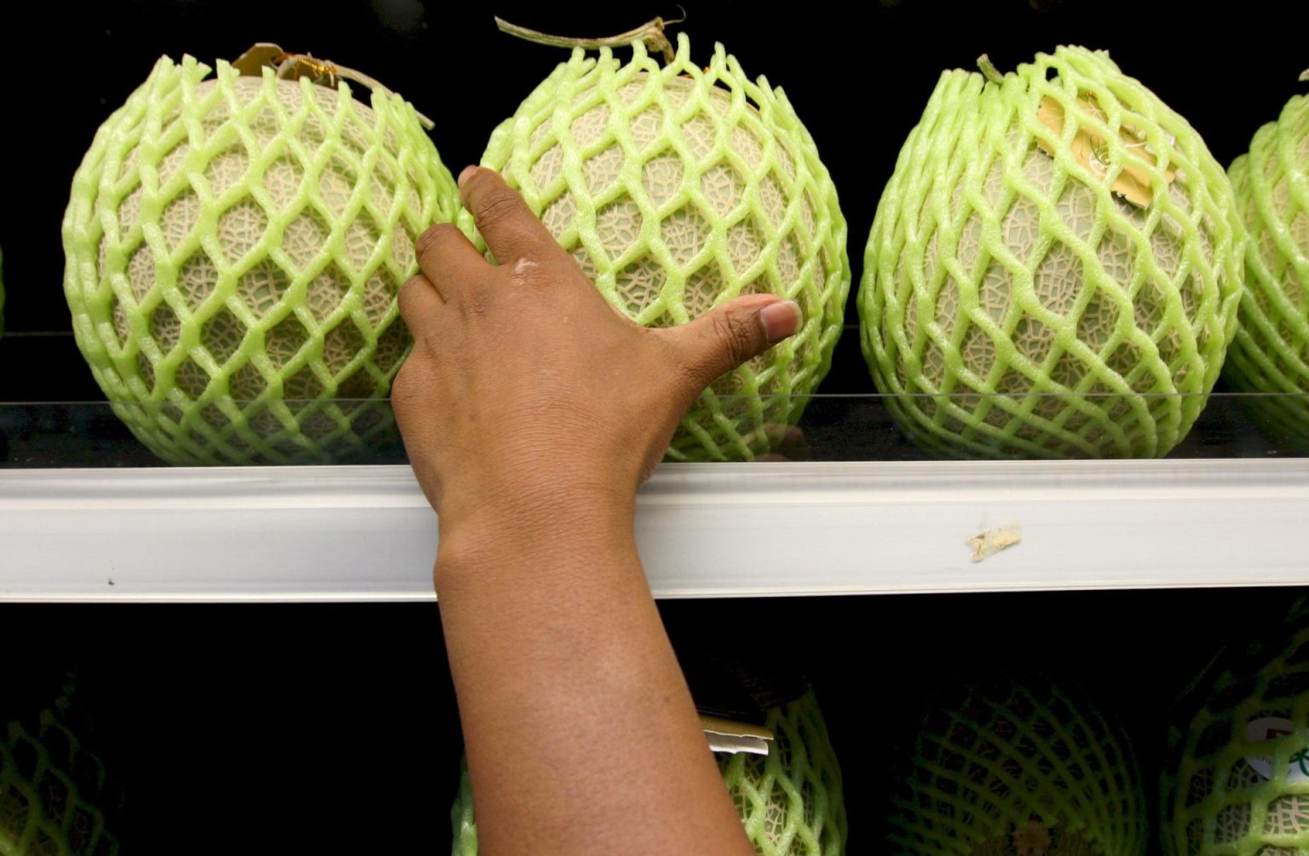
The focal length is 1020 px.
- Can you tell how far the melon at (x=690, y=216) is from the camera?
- Roughly 14.6in.
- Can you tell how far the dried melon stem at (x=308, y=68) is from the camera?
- Roughly 16.3in.
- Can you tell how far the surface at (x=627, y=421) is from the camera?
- Roughly 12.2in.
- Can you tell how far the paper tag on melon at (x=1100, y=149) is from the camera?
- Roughly 15.1in.
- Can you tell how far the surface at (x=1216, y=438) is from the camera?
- Roughly 15.5in.
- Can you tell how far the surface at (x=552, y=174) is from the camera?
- Roughly 15.1in.
